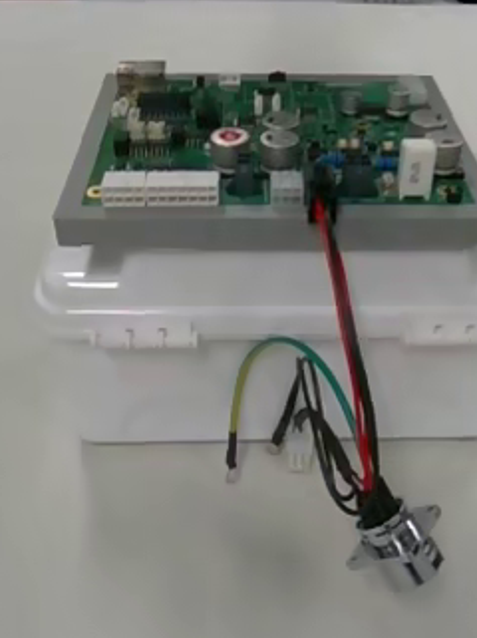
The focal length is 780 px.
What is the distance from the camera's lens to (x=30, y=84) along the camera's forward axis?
0.813m

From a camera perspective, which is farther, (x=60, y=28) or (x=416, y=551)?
(x=60, y=28)

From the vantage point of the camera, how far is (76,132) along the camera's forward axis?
72.9 cm

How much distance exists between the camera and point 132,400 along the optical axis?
41.0 centimetres

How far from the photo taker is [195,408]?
0.413 m

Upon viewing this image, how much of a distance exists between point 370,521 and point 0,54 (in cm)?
73.5

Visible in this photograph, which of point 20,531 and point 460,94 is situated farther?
point 460,94

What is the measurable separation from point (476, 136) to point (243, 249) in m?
0.467

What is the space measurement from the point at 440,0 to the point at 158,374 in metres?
2.632

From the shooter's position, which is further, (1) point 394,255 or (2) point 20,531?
(2) point 20,531

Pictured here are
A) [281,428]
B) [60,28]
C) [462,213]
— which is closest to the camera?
[462,213]

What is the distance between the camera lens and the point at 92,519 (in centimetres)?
39.8

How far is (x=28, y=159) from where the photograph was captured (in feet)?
2.256

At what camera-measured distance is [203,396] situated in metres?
0.406

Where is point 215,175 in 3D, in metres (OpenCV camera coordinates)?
(-0.010, -0.064, 0.346)

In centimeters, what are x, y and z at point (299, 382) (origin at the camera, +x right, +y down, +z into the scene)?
(3.1, 3.2, 39.4)

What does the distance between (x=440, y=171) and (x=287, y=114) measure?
0.081 meters

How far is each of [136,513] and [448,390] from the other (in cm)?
17.2

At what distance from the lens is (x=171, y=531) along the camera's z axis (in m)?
0.391

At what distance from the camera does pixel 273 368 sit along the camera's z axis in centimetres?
39.1

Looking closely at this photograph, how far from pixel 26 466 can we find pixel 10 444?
0.020m

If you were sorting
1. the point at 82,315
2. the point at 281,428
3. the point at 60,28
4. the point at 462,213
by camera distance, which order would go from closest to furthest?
1. the point at 462,213
2. the point at 82,315
3. the point at 281,428
4. the point at 60,28

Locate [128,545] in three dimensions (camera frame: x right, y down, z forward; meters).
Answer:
(-0.053, 0.110, 0.386)
